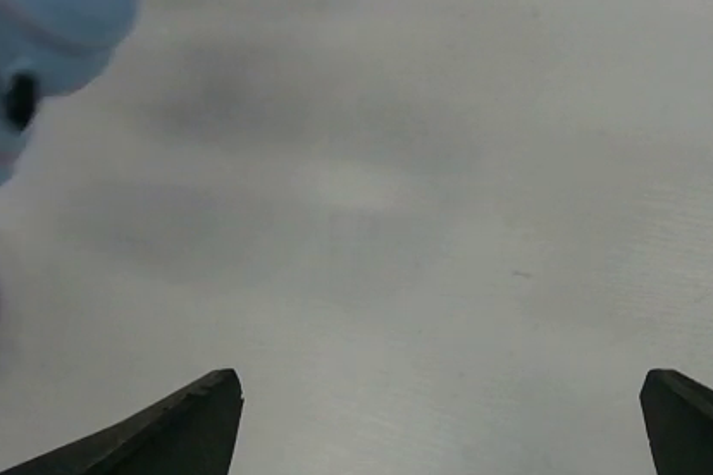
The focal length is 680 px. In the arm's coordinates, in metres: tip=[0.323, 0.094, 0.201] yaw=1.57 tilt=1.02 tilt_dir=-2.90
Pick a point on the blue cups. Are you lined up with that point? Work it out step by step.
Blue cups: at (0, 2)
Spot straight below the gripper: (598, 370)
Offset right in the picture ~ -0.176 m
Offset up in the picture ~ 0.135 m
Picture right, in the arm's axes = (cos(yaw), sin(yaw)) = (cos(1.57), sin(1.57)) = (0.001, 1.000)
Picture up, in the arm's axes = (-sin(yaw), cos(yaw)) = (-1.000, 0.001)
Move = offset right * picture right + offset up * picture up = -0.176 * (0.001, 1.000) + 0.135 * (-1.000, 0.001) = (-0.135, -0.176) m
Goal = tip + move = (0.323, 0.094) + (-0.135, -0.176) = (0.188, -0.082) m
Length of the move = sqrt((-0.135)**2 + (-0.176)**2) = 0.222 m
Lined up (within 0.02 m)? 0.222 >= 0.02, so no
